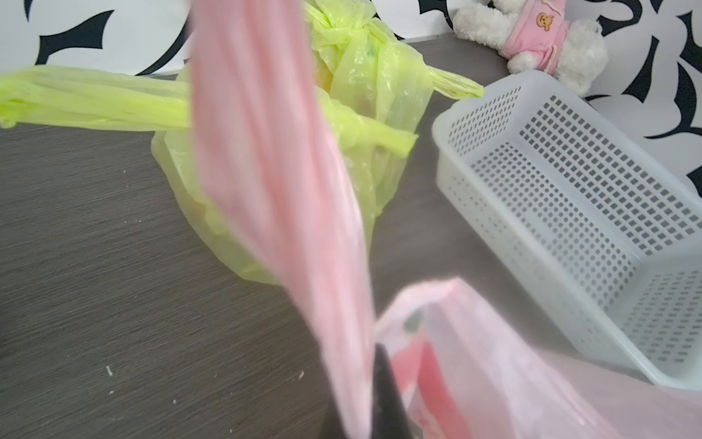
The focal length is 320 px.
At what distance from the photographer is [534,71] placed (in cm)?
47.4

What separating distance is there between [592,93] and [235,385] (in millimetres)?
859

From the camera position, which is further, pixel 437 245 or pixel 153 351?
pixel 437 245

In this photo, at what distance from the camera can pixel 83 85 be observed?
6.05 inches

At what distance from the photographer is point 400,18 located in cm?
61.2

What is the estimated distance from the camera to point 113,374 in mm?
317

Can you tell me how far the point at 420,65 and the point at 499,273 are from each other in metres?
0.27

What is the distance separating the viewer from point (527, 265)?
0.37 metres

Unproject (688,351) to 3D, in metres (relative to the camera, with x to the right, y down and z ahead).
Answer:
(0.331, 0.120, 0.319)

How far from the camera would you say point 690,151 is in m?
0.58

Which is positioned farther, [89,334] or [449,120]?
[449,120]

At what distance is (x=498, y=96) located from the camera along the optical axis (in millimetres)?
445

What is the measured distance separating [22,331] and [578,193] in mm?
708

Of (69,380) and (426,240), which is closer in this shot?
(69,380)

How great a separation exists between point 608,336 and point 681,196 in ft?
0.84

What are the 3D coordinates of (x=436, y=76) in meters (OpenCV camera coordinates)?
(0.099, -0.154, 0.350)

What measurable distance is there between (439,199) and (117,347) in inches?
15.94

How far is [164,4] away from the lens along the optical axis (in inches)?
17.04

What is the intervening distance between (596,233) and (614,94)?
375 mm

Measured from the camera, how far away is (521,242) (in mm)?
338

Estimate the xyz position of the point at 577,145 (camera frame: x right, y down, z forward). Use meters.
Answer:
(0.351, -0.109, 0.478)
